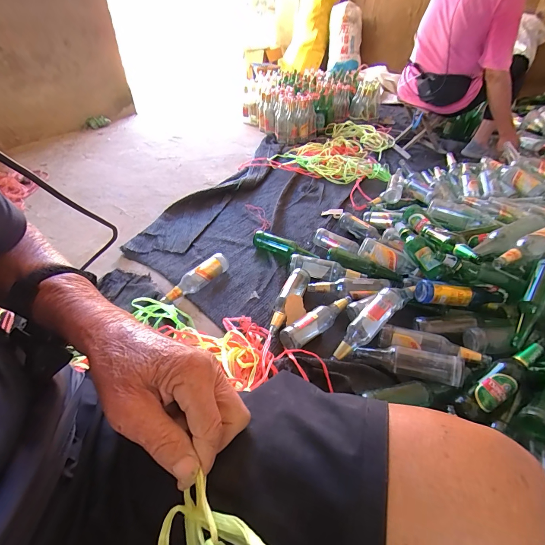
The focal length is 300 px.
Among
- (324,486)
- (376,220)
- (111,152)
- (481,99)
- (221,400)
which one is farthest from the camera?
(111,152)

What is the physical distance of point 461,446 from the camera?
0.201 meters

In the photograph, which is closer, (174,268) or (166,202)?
(174,268)

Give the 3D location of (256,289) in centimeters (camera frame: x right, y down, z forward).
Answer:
(-5.5, 5.8, 104.0)

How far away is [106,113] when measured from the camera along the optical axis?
219.7 centimetres

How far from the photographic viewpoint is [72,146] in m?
1.941

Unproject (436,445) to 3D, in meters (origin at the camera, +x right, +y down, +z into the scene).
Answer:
(0.110, 0.116, 0.204)

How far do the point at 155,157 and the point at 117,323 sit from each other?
73.52 inches

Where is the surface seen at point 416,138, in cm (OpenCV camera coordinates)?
(91.3, -85.0, 192.6)

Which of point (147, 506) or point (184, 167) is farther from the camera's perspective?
point (184, 167)

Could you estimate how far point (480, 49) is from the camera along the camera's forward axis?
5.110 feet

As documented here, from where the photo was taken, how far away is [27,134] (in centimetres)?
192.7

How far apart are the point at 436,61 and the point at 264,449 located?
5.859 ft

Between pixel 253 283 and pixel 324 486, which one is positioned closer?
pixel 324 486

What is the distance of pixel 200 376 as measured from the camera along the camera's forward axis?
223 mm

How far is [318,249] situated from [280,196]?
37.9cm

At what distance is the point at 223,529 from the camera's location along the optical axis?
0.185 meters

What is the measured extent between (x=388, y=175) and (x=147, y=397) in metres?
1.665

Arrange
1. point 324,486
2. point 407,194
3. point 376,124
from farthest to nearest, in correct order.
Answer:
point 376,124 > point 407,194 > point 324,486

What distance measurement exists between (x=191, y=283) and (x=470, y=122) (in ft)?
7.020

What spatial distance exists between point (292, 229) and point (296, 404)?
109.8 centimetres

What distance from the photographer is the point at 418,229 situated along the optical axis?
109.0cm

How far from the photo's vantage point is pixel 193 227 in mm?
1302
